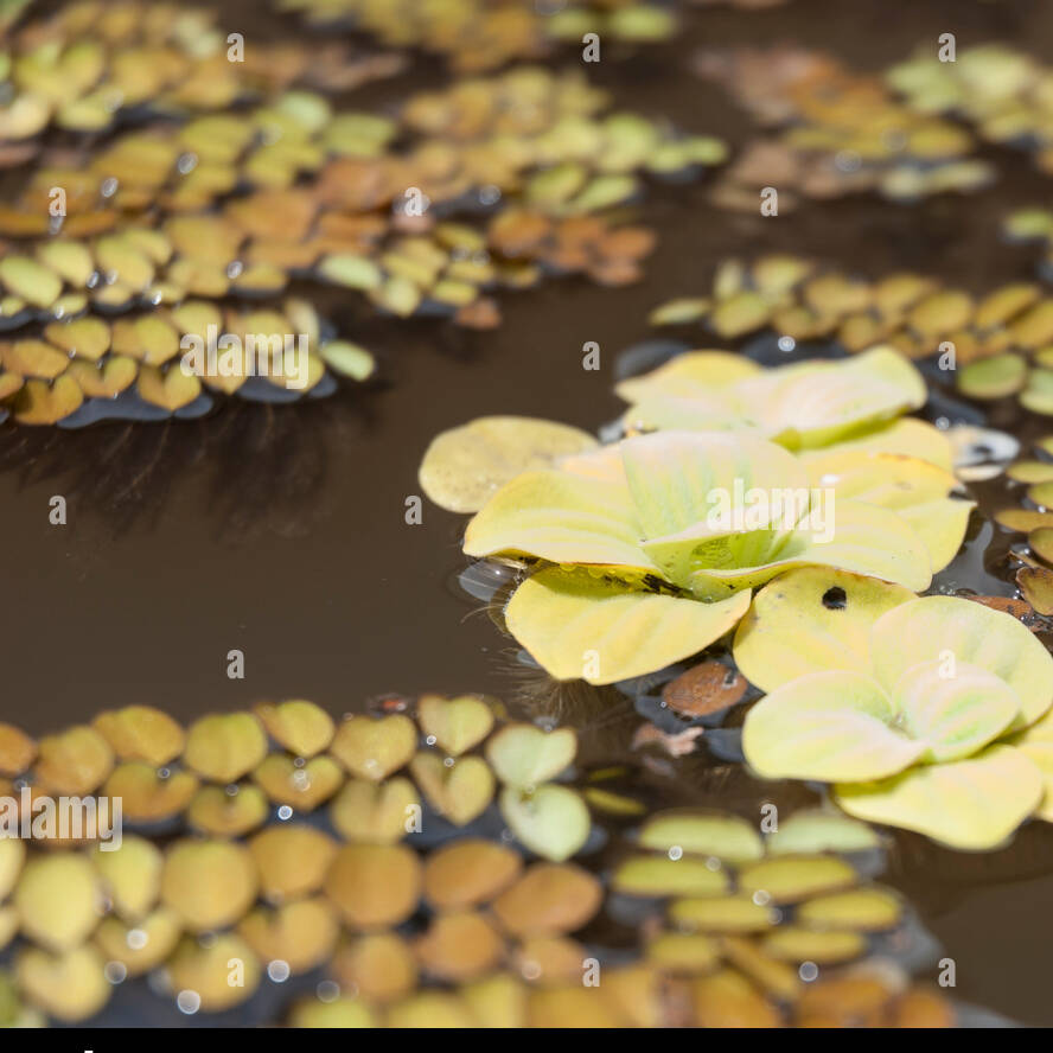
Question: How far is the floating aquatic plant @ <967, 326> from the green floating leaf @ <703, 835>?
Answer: 138 millimeters

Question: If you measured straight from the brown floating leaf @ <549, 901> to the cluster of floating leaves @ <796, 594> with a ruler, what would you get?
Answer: 61 millimeters

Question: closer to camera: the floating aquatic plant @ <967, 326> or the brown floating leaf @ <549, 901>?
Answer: the brown floating leaf

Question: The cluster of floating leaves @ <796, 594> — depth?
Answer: 317 millimeters

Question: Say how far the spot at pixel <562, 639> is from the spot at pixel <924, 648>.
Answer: 52 millimeters

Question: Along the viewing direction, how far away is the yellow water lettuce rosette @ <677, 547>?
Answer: 313 millimeters

